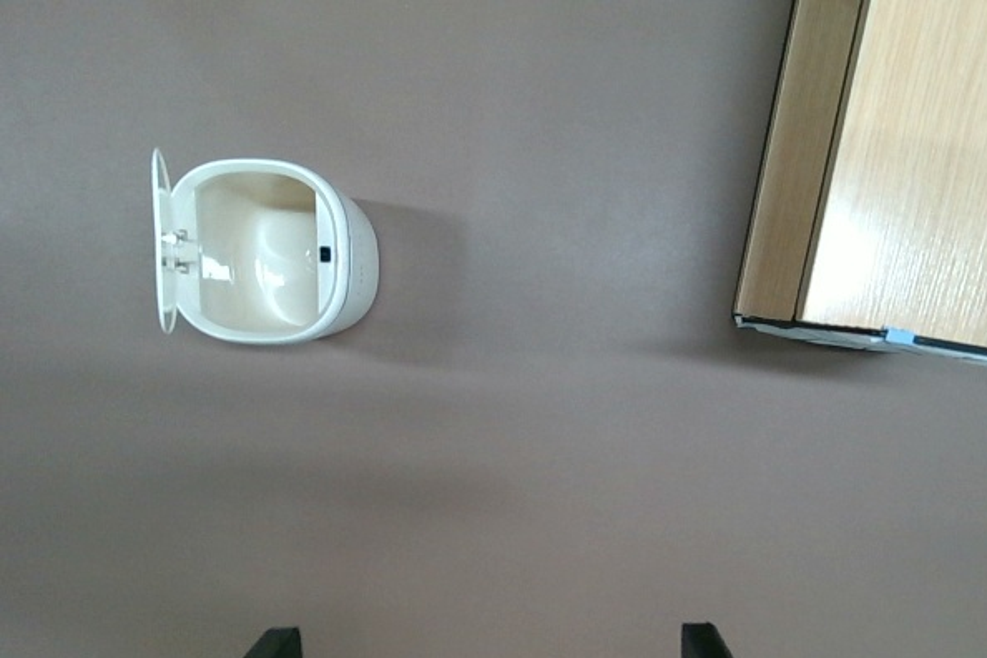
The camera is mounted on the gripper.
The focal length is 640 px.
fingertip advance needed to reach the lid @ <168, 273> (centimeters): 31.0
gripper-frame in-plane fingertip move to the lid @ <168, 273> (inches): left by 10.0, up by 4.1
